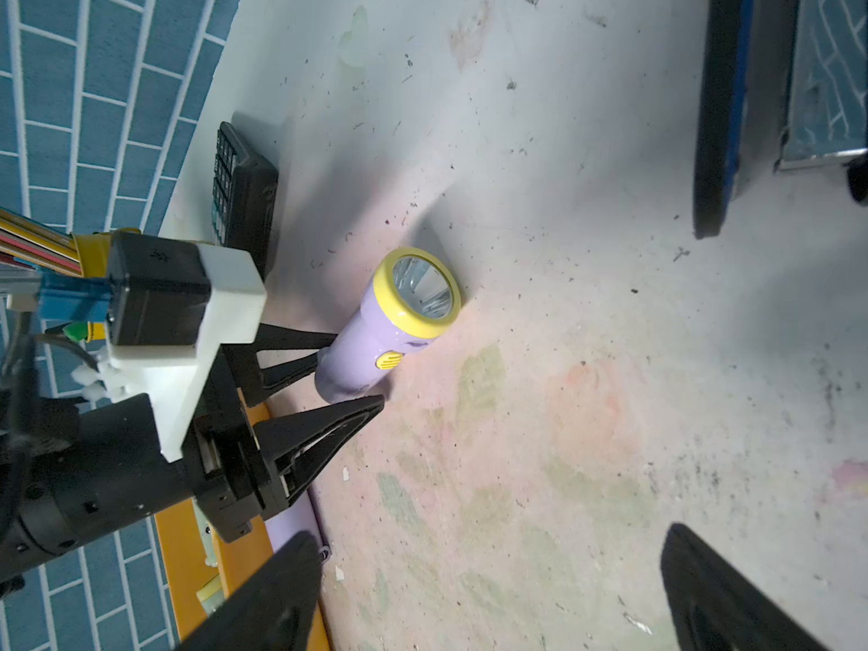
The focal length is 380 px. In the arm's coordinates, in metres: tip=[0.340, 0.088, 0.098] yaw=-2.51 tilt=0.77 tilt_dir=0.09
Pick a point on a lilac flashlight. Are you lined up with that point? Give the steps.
Lilac flashlight: pixel (411, 303)
Spot straight below the gripper: (614, 439)
Offset right in the image ≈ -0.095 m
Offset up in the image ≈ 0.052 m
Image right, in the arm's axes = (cos(yaw), sin(yaw)) = (cos(-2.51), sin(-2.51)) = (-0.807, -0.590)
Image up, in the arm's axes = (-sin(yaw), cos(yaw)) = (0.590, -0.807)
Move = offset right × image right + offset up × image up = -0.095 × (-0.807, -0.590) + 0.052 × (0.590, -0.807) = (0.107, 0.014) m
Goal = tip + move = (0.340, 0.088) + (0.107, 0.014) = (0.447, 0.102) m
Distance to move = √(0.107² + 0.014²) = 0.108 m
Lined up (within 0.02 m)? 0.108 ≥ 0.02, so no
